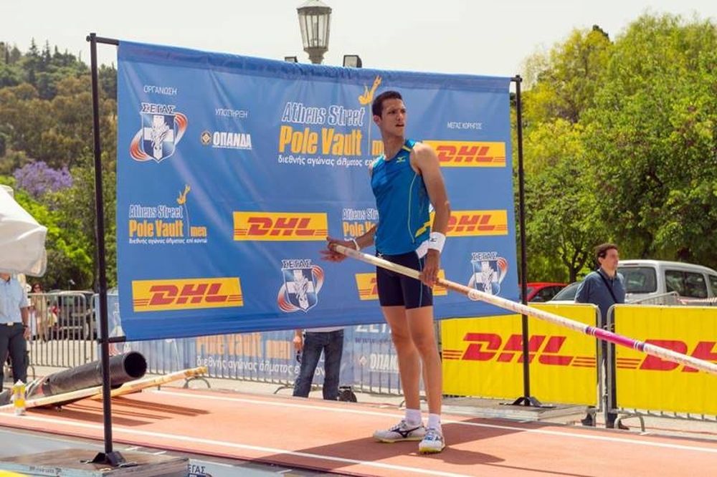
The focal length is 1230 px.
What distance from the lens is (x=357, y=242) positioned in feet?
28.6

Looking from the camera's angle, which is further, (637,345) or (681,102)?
(681,102)

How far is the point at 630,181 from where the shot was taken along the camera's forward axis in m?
36.4

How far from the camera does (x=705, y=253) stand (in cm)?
3494

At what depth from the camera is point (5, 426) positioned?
943 cm

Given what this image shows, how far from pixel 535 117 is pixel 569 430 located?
70.7 metres

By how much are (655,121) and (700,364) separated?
30247 mm

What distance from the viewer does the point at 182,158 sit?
327 inches

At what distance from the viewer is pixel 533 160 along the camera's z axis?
57844 millimetres

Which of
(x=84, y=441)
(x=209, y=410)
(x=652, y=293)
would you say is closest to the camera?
(x=84, y=441)

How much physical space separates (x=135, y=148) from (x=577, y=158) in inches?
1587

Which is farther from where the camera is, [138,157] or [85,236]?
[85,236]

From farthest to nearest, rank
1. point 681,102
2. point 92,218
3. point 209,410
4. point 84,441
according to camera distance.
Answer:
point 92,218
point 681,102
point 209,410
point 84,441

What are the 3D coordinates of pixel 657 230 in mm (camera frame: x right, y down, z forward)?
(8647, -218, 35594)

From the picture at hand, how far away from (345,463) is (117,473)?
4.45ft

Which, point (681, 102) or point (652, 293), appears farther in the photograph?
point (681, 102)

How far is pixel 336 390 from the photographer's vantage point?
40.2ft

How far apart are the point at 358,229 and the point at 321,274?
48 cm

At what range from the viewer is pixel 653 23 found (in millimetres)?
67500

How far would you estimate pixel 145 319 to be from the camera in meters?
8.11

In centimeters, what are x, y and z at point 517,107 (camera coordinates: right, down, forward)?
(134, -110, 1037)

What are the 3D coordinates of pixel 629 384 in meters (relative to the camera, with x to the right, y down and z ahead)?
(2.89, 1.55, 13.08)

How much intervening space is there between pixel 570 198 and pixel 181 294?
36.8 m
